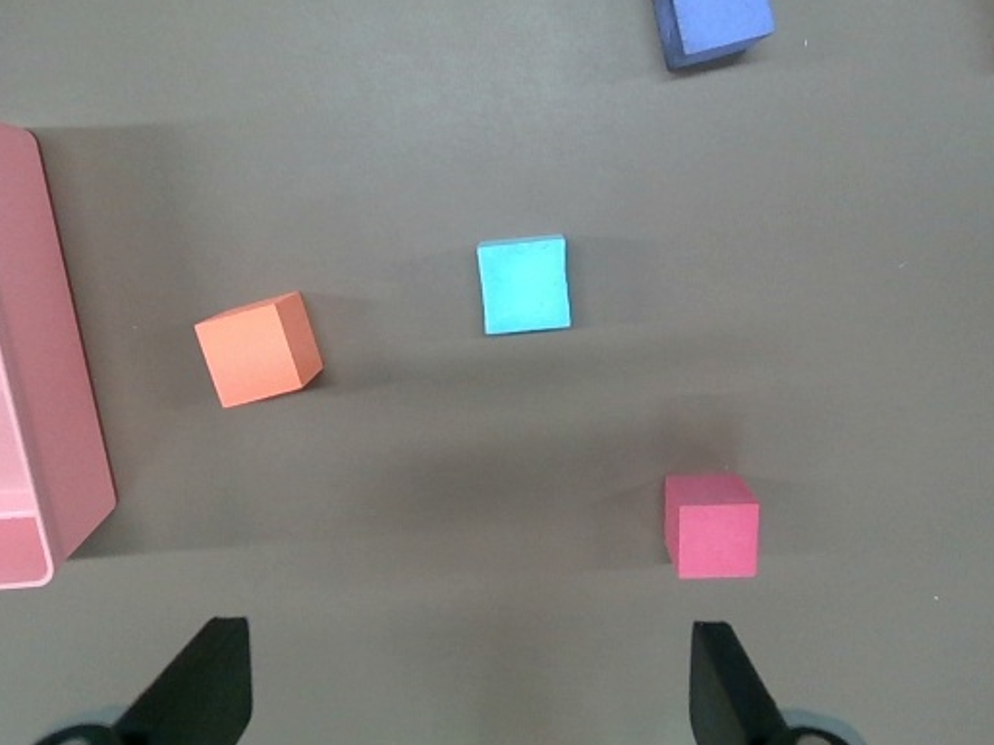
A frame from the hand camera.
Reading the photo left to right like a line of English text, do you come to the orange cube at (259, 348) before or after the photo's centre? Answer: before
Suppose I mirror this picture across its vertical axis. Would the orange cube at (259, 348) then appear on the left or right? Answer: right
